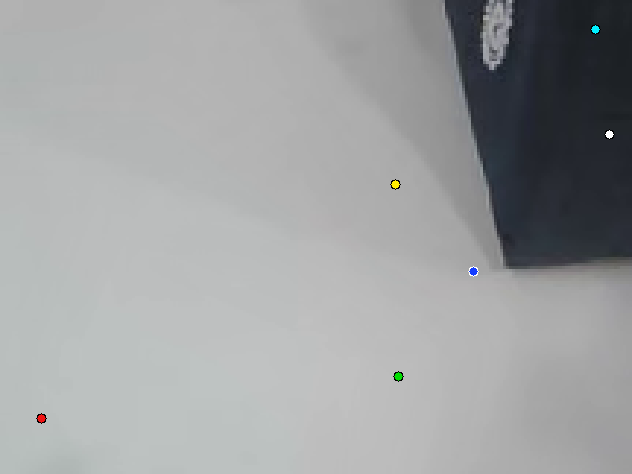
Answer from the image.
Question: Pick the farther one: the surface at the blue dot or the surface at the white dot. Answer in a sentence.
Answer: The surface at the blue dot lies farther out.

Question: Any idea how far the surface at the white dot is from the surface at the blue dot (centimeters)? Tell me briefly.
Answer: Roughly 9 centimeters.

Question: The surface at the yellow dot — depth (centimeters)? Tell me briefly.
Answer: 46 centimeters from the camera.

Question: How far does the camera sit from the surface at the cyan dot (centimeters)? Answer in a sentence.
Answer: That's 33 centimeters.

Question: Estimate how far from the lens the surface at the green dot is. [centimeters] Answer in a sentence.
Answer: I'd say 40 centimeters.

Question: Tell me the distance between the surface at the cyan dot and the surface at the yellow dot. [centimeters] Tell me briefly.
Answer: Estimated: 14 centimeters.

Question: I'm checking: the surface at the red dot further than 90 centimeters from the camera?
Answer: No

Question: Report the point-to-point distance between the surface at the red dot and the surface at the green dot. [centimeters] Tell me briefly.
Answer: 12 centimeters or so.

